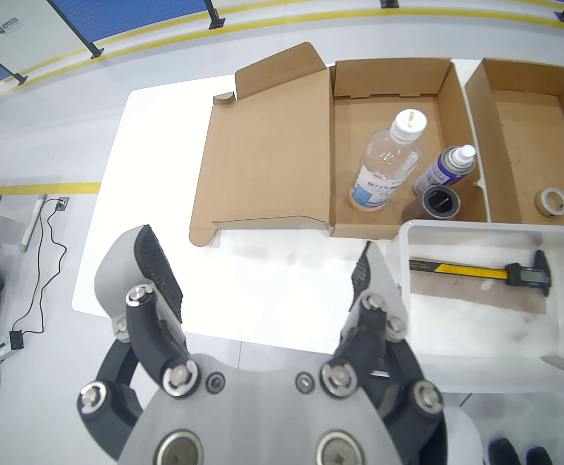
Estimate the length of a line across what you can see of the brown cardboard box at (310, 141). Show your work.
Actual span ≈ 49.0 cm
Edges: (204, 146), (472, 135)
Span in pixels = √((472 - 204)² + (146 - 135)²) = 268 px
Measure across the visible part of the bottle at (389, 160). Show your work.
Actual span ≈ 6.2 cm
Edges: (365, 148), (411, 171)
Span in pixels = √((411 - 365)² + (171 - 148)²) = 51 px
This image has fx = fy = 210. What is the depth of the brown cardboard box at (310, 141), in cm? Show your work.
Depth = focal length · actual span / span in pixels = 210 · 49.0 / 268 = 38.4 cm
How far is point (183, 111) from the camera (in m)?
0.514
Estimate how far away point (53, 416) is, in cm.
113.5
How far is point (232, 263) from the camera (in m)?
0.399
